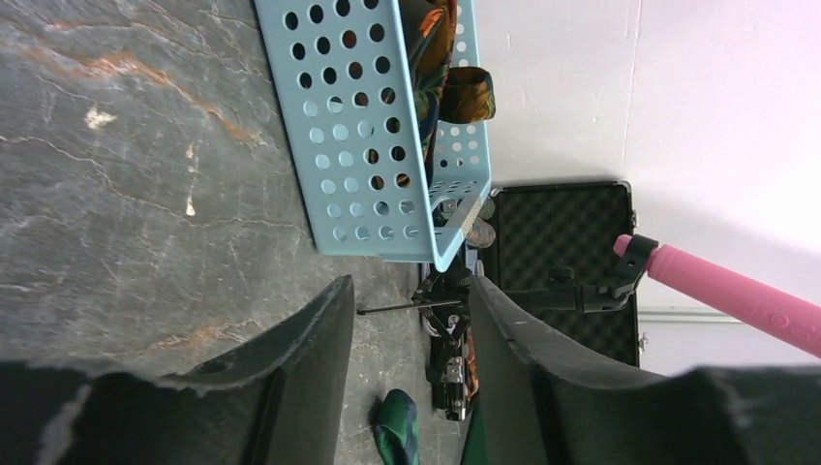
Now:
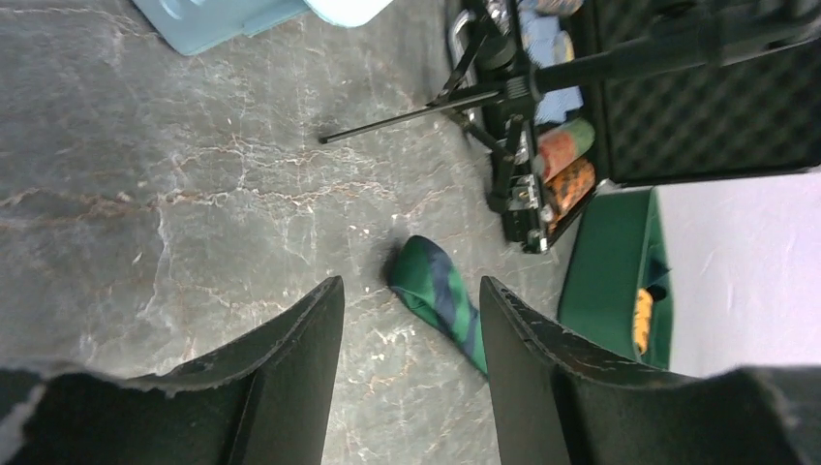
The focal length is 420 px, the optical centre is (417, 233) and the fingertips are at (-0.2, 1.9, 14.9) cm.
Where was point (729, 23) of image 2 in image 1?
[587, 293]
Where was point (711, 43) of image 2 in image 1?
[579, 300]
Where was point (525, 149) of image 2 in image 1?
[460, 338]
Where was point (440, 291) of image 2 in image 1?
[408, 434]
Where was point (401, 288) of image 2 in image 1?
[386, 427]
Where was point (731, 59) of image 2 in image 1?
[587, 310]
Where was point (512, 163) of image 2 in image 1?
[454, 346]
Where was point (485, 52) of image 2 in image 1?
[456, 275]
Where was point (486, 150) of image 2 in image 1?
[432, 333]
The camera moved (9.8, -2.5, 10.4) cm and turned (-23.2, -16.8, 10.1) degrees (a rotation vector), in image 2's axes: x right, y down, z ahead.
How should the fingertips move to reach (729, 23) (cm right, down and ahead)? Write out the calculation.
Match in image 1: (587, 293)
Lens distortion: small, but the shift is too small to rely on once the turn is undone
Depth ≈ 17.9 cm
Right of the camera ≈ 13.5 cm
Down from the camera ≈ -9.1 cm
From the fingertips = (right, down, depth) − fingertips = (13.5, -9.1, 17.9) − (-0.2, 1.9, 14.9) = (13.7, -11.0, 3.0) cm
Is that point where the fingertips would close? no
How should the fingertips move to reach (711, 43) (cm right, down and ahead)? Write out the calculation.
Match in image 1: (579, 300)
Lens distortion: small
With the camera's turn undone = (579, 300) rotated by (23.2, 16.8, -10.1) degrees = (749, 73)
Shift in x = 749 − 711 = 38 px
Pixels from centre = 749 − 417 = 332 px
Depth = (focal length × move right − pixels from centre × move ahead) / shift = (420 × 9.8 − 332 × 10.4) / 38 = (4116 − 3452.8) / 38 = 663.2 / 38 = 17.5 cm
Right of the camera ≈ 12.4 cm
Down from the camera ≈ -8.1 cm
From the fingertips = (right, down, depth) − fingertips = (12.4, -8.1, 17.5) − (-0.2, 1.9, 14.9) = (12.6, -10.0, 2.6) cm
Is that point where the fingertips would close? no
